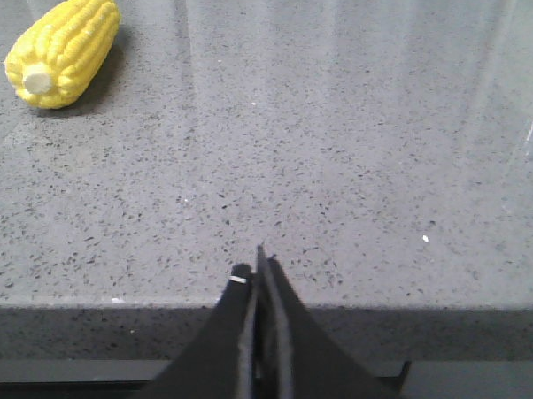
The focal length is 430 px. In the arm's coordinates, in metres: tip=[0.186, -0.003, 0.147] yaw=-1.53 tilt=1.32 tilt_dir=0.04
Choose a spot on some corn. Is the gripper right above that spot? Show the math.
Corn: pixel (63, 49)
Where the gripper would land: (266, 387)
Error right in the image ~ -0.115 m
Error up in the image ~ 0.187 m
Image right, in the arm's axes = (cos(yaw), sin(yaw)) = (cos(-1.53), sin(-1.53)) = (0.041, -0.999)
Image up, in the arm's axes = (-sin(yaw), cos(yaw)) = (0.999, 0.041)
Move = error right * image right + error up * image up = -0.115 * (0.041, -0.999) + 0.187 * (0.999, 0.041) = (0.182, 0.123) m
Target = tip + move = (0.186, -0.003) + (0.182, 0.123) = (0.368, 0.120) m
Length of the move = sqrt(0.182**2 + 0.123**2) = 0.220 m
Lined up (within 0.02 m)? 0.220 >= 0.02, so no
